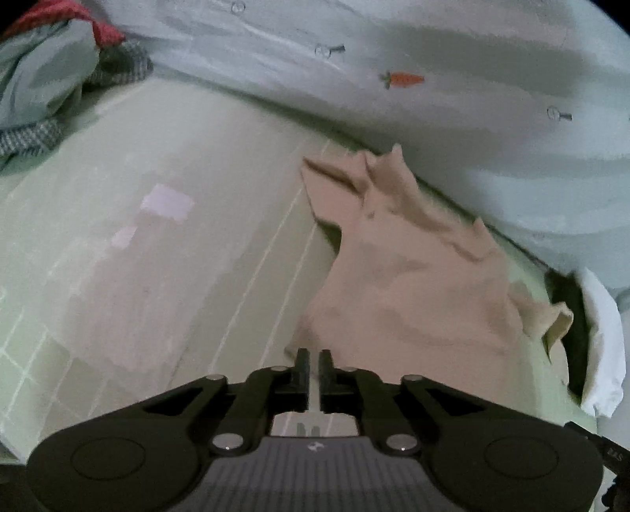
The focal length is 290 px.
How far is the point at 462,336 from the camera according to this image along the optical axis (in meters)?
0.346

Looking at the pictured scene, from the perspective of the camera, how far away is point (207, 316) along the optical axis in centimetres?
23.5

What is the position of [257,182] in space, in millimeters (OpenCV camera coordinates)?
(-75, -128, 343)

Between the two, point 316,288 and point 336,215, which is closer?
point 316,288

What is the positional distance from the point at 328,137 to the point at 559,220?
0.482 meters

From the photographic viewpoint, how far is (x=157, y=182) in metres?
0.280

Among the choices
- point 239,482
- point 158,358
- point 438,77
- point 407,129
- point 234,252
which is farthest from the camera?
point 407,129

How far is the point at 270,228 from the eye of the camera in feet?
1.031

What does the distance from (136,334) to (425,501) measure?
0.227 meters

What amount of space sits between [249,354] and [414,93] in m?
0.434

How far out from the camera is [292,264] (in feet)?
0.987

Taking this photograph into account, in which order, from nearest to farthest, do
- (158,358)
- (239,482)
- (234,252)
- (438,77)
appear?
(239,482), (158,358), (234,252), (438,77)

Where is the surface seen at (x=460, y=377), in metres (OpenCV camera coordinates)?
(0.169, 0.107, 0.312)

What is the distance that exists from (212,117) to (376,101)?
0.261 metres

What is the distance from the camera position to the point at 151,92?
1.190 ft

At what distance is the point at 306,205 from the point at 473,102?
1.027ft

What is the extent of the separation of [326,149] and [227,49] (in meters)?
0.263

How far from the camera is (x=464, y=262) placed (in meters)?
0.439

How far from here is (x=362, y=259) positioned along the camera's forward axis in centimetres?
34.5

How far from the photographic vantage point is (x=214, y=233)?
11.00 inches

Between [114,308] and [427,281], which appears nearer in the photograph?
[114,308]

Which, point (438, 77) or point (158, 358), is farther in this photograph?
point (438, 77)

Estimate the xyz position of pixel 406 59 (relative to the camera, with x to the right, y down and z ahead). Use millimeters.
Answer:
(133, -343, 333)
